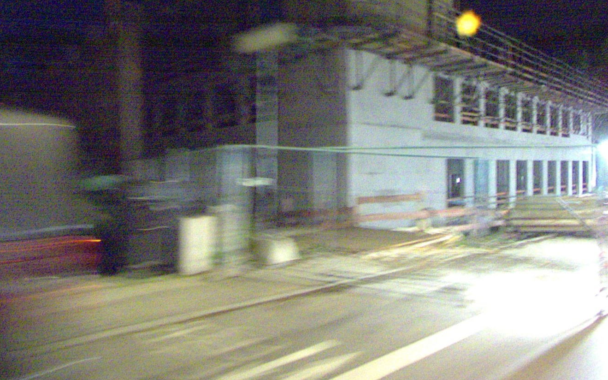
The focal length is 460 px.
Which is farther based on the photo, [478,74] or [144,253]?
[478,74]

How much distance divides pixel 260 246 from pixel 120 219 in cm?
254

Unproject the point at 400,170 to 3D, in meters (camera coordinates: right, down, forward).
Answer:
(4.41, -0.87, 21.58)

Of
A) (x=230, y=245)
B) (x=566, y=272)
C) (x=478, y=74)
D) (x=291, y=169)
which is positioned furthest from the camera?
(x=478, y=74)

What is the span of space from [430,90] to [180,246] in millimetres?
19340

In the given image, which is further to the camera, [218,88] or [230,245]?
[218,88]

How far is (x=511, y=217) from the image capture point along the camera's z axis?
1515 centimetres

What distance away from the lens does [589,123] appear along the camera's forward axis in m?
45.3

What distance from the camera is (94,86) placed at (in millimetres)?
11650

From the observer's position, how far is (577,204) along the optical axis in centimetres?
1479

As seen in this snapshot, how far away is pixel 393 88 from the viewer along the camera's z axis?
67.3 feet

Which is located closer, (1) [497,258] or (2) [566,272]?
(2) [566,272]

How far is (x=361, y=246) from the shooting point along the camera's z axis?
31.5 feet

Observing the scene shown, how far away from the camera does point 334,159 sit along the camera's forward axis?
1939 cm

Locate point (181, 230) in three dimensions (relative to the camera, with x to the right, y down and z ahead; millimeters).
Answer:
(-1887, 596, 6891)

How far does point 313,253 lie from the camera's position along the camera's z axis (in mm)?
9115

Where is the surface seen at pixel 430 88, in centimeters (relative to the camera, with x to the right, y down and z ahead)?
(627, -488, 2351)

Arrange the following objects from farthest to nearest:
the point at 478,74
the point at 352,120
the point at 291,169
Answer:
the point at 478,74
the point at 291,169
the point at 352,120

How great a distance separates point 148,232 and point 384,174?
50.3 ft

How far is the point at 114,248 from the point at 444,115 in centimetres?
2264

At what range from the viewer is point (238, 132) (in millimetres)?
23644

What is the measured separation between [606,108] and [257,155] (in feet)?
122

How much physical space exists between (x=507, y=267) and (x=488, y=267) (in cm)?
33
